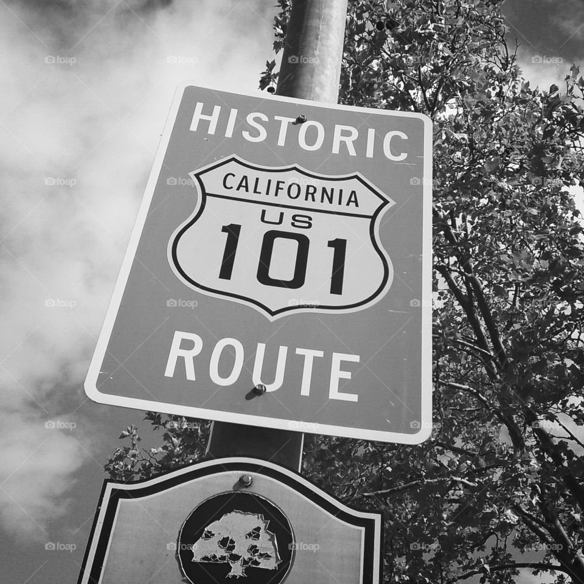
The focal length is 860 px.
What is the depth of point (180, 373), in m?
1.163
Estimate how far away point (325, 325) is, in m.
1.223
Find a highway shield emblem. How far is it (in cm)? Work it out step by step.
Position in the image: (283, 239)
Endpoints: (179, 226), (387, 253)
Span in the image = √((387 − 179)² + (253 − 226)²) = 210 px
Actual span ≈ 32.0 cm
Distance from the camera = focal length × actual span / span in the image = 860 × 32.0 / 210 = 131.0 cm
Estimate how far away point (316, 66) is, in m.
1.563
